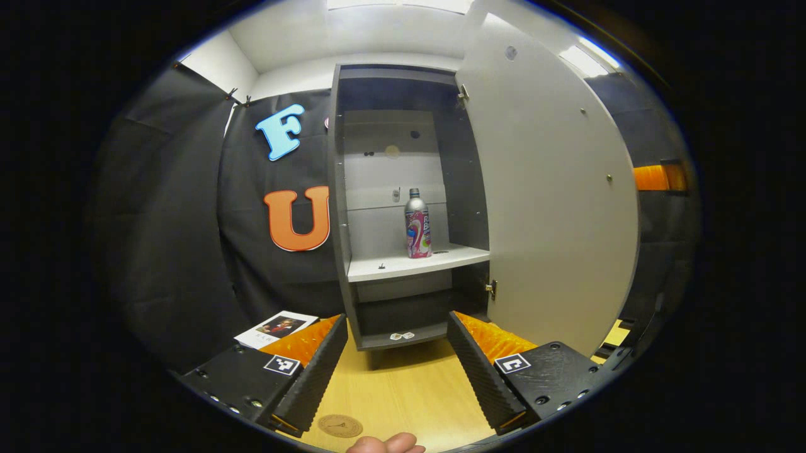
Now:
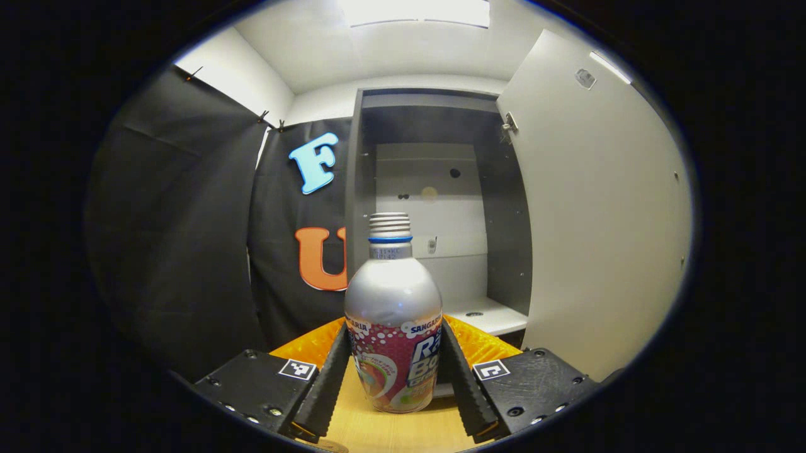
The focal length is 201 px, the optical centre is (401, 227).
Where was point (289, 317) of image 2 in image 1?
[263, 285]
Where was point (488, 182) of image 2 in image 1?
[444, 141]
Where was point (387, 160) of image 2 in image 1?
[354, 124]
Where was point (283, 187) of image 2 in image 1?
[249, 156]
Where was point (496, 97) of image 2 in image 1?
[454, 73]
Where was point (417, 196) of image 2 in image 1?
[381, 153]
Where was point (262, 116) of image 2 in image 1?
[230, 93]
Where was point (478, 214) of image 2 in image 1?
[437, 168]
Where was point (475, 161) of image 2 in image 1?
[432, 124]
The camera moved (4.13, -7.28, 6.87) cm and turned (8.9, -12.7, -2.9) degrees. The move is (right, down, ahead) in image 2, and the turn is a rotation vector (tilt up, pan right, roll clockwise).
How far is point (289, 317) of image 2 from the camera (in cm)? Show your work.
Match in image 1: (263, 285)
Lens distortion: too large to triangulate
Depth ≈ 72.7 cm
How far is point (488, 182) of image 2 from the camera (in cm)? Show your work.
Match in image 1: (444, 141)
Lens distortion: too large to triangulate
Depth ≈ 58.5 cm
